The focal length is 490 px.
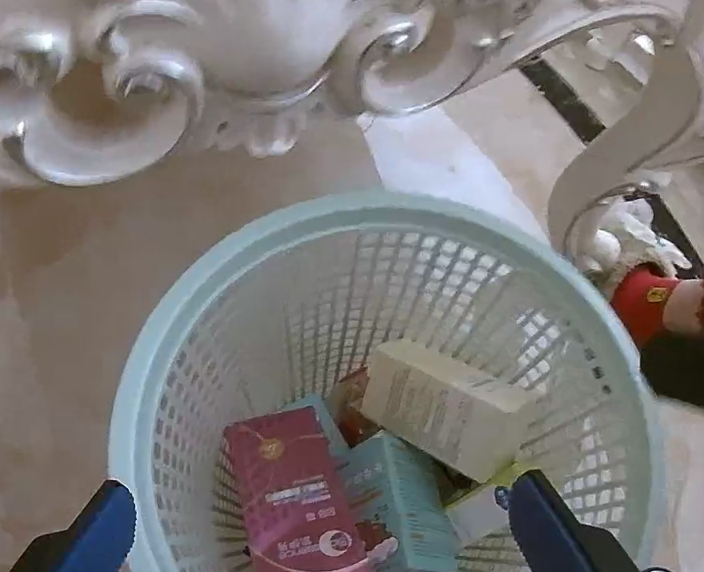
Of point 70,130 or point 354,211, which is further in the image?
point 354,211

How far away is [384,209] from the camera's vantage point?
0.825ft

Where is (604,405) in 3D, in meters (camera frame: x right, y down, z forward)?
(0.136, 0.059, 0.232)

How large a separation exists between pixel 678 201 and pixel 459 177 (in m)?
0.42

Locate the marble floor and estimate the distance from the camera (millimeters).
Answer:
(42,316), 433 millimeters

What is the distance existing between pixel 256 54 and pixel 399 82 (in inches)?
2.68

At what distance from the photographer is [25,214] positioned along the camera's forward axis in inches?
19.45

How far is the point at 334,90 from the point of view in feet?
0.61

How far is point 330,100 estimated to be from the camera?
0.19 meters

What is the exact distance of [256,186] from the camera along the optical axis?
551 mm

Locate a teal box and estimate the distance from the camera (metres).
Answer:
(402,508), 0.243 metres

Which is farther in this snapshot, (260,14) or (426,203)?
(426,203)

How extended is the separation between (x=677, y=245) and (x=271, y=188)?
0.59 m

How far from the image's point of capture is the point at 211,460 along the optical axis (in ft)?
0.87

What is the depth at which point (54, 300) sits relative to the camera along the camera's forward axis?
1.456 feet

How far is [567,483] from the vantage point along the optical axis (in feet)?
0.81

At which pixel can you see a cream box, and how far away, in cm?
(442, 408), 27.1 cm

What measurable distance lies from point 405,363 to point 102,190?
433mm

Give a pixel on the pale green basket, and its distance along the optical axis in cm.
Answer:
[194, 348], 21.9 cm

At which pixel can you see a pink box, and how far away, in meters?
(298, 516), 0.234 meters

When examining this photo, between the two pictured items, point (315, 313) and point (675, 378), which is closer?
point (675, 378)

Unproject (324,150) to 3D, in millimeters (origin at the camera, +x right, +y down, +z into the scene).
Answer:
(-32, -170, 595)
